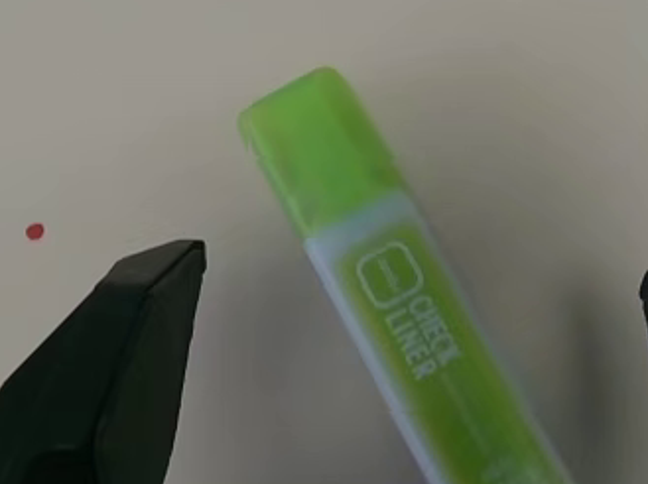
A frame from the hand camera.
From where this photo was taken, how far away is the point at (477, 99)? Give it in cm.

17.3

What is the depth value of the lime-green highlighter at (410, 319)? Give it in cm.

15.0

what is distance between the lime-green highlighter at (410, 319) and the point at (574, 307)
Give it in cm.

3.5

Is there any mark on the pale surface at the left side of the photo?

Yes, there is a small red dot on it.

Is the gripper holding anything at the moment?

No, its jaws are open and not touching anything that can be seen.

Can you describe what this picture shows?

A green marker labelled "CHECK LINER" lies on a plain pale surface, with dark gripper jaws showing at the left and right edges.

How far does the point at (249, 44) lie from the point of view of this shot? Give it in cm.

18.5

